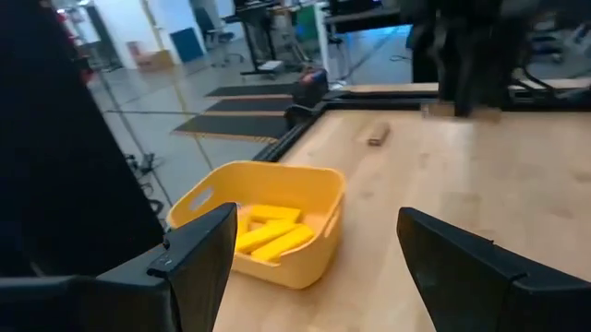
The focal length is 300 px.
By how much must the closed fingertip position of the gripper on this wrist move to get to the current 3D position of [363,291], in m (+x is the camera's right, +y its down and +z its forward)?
(0.059, 0.112, 0.208)

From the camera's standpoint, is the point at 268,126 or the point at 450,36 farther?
the point at 268,126

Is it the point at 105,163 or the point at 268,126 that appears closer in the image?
the point at 105,163

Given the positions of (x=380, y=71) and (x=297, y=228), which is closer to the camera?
(x=297, y=228)

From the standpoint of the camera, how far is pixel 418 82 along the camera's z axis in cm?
120.3

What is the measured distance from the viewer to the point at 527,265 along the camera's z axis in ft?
0.213

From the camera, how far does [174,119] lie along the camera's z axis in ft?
12.186

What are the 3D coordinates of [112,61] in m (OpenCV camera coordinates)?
(-3.614, -2.099, 5.763)

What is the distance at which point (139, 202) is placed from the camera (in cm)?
150.9

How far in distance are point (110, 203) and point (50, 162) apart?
1.024 ft

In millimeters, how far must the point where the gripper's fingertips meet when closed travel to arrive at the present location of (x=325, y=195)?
294

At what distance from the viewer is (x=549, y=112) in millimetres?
543

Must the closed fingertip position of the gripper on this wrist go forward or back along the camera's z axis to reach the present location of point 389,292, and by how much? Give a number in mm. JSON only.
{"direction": "forward", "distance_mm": 201}

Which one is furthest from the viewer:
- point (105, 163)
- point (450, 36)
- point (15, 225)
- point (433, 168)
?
point (105, 163)

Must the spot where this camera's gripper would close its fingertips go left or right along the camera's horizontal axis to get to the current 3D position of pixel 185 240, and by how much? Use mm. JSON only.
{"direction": "left", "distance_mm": 38}

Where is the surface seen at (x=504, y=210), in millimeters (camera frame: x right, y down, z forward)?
(259, 52, 372)

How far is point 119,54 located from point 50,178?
19.388ft

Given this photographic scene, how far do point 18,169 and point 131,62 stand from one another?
19.363 ft

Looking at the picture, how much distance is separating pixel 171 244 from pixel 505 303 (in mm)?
75

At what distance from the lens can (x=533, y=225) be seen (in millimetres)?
345

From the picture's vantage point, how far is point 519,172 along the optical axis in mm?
426

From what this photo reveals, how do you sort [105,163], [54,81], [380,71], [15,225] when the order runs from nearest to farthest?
[15,225]
[54,81]
[105,163]
[380,71]

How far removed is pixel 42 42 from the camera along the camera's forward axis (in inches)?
42.10

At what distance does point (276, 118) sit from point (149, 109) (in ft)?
7.711

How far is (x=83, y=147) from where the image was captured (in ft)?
4.048

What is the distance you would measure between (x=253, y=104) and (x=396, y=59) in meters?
1.813

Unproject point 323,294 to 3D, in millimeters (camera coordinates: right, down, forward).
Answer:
(28, 136, 324)
